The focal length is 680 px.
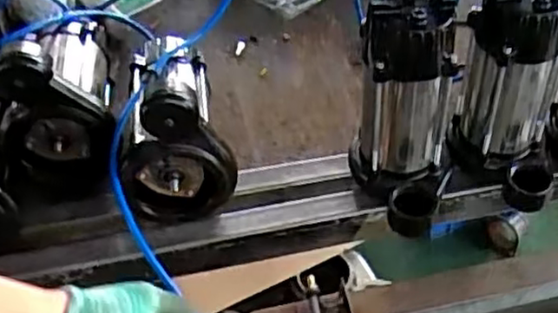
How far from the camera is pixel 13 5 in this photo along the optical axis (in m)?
0.981

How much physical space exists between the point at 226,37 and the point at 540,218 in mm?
1238

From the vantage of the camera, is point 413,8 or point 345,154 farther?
point 345,154

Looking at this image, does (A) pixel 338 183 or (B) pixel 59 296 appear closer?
(B) pixel 59 296

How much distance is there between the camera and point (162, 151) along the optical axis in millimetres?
726

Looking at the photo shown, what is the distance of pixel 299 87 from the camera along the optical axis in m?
0.974

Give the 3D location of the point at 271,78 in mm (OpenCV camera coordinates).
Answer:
(-8, -109, 974)

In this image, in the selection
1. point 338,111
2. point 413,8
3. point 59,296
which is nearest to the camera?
point 59,296

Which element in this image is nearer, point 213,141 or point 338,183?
point 213,141

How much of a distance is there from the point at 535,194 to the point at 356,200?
0.208 metres

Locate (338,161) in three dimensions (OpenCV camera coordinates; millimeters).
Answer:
(75, 7, 836)

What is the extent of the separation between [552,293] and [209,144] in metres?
0.407

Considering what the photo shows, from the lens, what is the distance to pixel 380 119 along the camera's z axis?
2.390ft

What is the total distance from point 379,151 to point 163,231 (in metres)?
0.257

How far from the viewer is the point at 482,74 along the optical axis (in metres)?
0.773

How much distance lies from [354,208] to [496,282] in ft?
0.608

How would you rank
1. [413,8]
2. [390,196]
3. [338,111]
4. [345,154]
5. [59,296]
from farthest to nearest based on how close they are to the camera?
[338,111], [345,154], [390,196], [413,8], [59,296]

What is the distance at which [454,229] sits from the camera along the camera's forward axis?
1.708 m

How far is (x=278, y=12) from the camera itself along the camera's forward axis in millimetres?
1064

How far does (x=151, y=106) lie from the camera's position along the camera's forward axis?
68.9 cm

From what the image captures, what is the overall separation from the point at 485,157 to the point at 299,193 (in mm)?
224

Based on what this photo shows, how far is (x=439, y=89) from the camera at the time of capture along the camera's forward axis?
698 millimetres

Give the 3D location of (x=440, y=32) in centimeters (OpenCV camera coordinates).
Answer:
(15.5, -11.9, 64.3)
